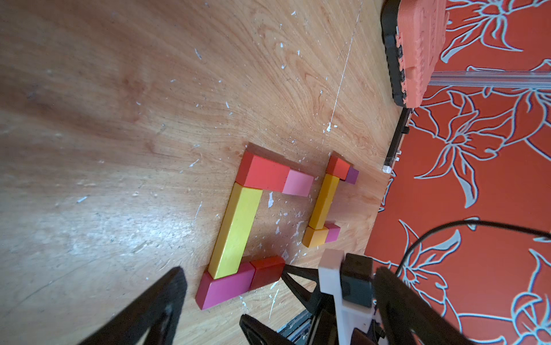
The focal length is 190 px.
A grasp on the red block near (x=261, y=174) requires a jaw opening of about 29 mm.
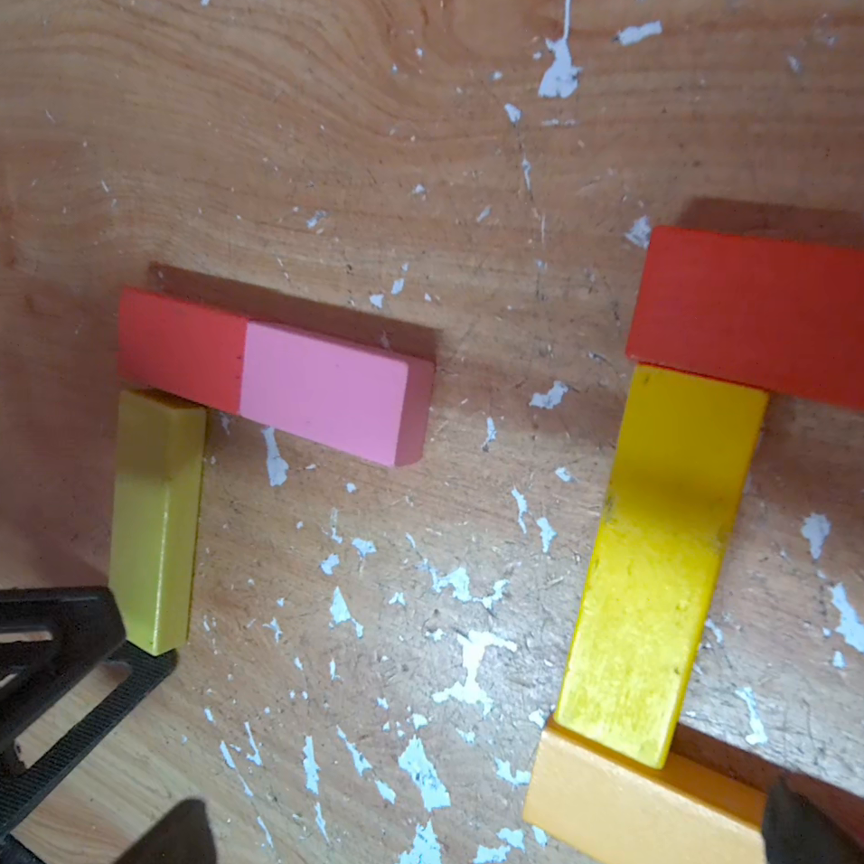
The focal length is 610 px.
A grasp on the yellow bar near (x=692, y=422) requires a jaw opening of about 29 mm.
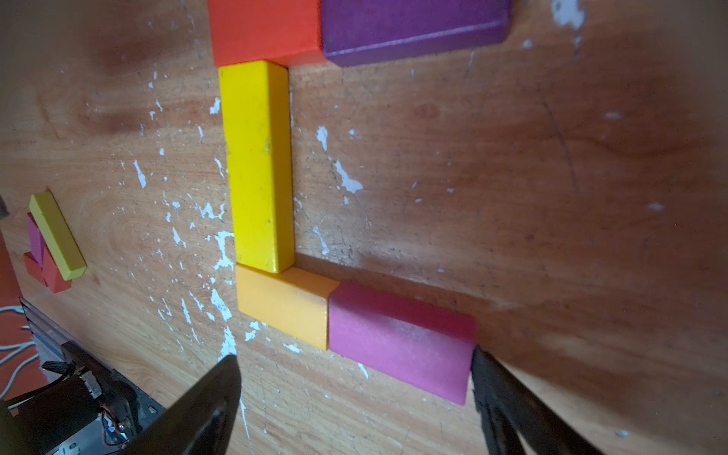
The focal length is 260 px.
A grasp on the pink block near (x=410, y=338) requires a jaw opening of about 32 mm.
